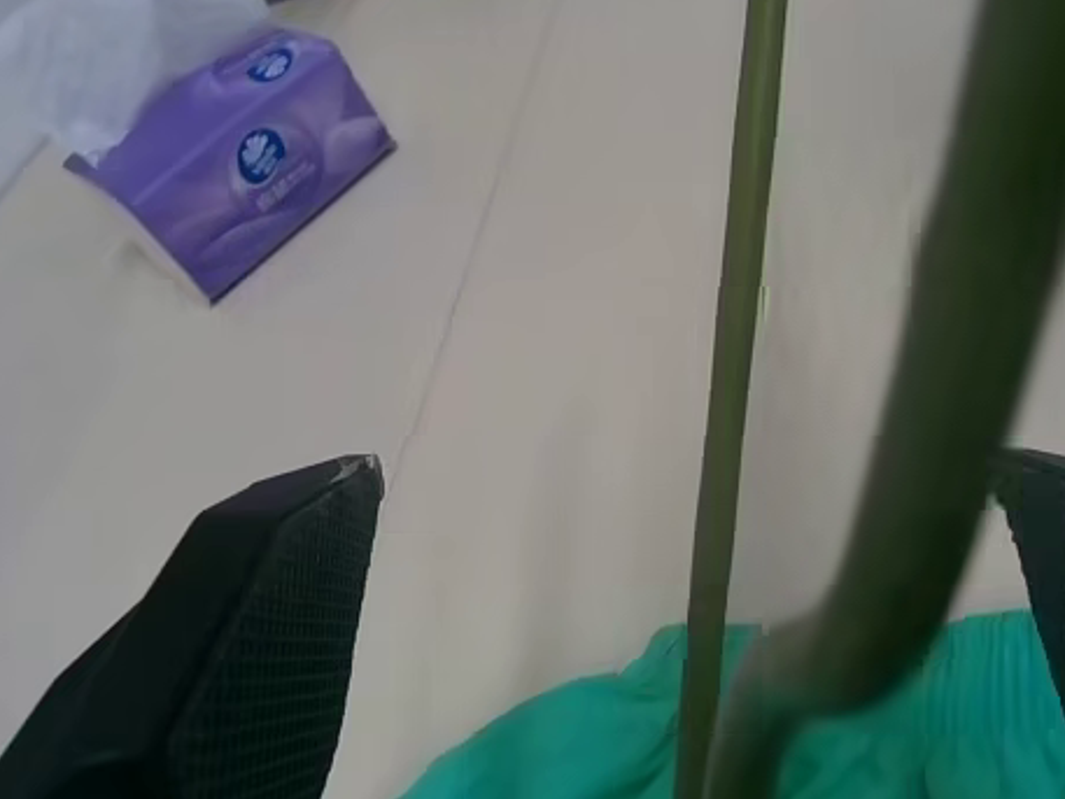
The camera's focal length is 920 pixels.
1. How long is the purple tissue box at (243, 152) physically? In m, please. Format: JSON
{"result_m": 0.115}
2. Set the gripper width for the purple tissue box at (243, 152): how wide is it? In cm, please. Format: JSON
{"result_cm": 7.9}
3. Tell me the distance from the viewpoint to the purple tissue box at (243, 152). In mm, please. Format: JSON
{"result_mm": 390}
